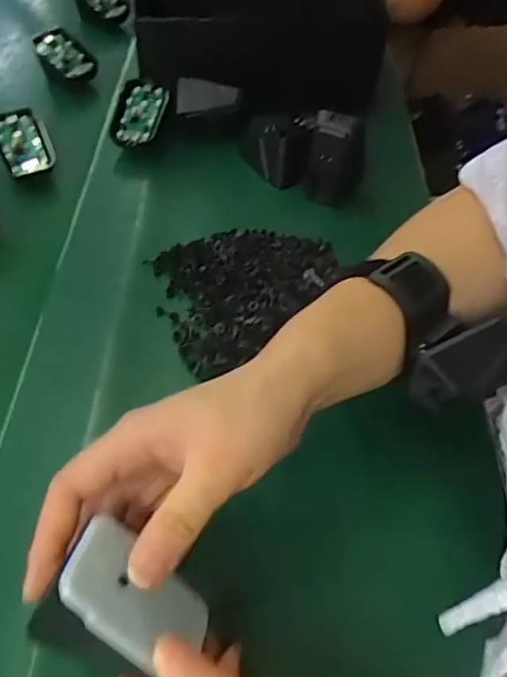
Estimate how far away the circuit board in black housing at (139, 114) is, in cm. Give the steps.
Opposite edges: (150, 82), (127, 147)
Physical span ≈ 6.4 cm
Apparent span = √((150 - 127)² + (147 - 82)²) = 69 px
Focal length ≈ 580 px
Distance = focal length × physical span / apparent span = 580 × 6.4 / 69 = 53.8 cm
